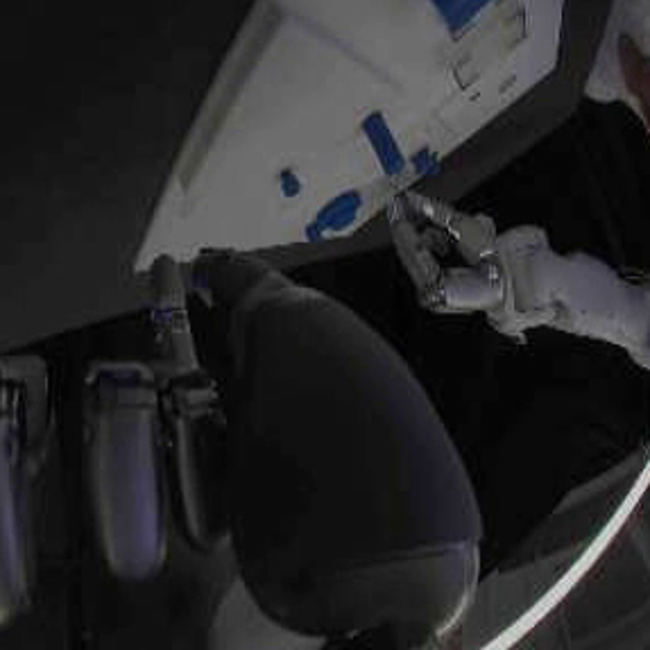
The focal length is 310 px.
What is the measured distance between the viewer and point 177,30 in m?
0.093

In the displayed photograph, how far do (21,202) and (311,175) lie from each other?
207mm

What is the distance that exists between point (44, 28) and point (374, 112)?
0.197 m

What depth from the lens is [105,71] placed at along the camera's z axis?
0.086 meters

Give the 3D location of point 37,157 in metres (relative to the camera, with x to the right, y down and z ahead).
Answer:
(-0.128, -0.066, 0.091)

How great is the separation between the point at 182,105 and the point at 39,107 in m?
0.069

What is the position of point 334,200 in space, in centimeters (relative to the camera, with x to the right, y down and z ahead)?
(1.3, -11.1, 33.8)

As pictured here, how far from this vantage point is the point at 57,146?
95mm

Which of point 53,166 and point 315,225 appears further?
point 315,225

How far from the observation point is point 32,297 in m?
0.166

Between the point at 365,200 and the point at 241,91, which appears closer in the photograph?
the point at 241,91

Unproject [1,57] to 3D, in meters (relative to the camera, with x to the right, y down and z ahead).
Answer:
(-0.105, -0.079, 0.049)

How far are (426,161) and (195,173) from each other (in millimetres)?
267

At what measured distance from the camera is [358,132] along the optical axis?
216 millimetres

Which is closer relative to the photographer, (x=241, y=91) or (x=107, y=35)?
(x=107, y=35)

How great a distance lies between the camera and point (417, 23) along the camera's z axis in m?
0.152

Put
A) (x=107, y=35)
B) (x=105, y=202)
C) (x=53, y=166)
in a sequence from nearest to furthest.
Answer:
(x=107, y=35)
(x=53, y=166)
(x=105, y=202)

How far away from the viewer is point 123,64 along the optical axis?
0.089 m

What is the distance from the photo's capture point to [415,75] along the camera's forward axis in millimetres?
199

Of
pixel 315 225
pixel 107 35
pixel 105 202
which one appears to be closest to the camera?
pixel 107 35

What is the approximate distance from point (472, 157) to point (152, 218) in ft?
1.727

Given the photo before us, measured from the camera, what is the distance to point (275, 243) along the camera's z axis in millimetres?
369

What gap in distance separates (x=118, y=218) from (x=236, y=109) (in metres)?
0.106
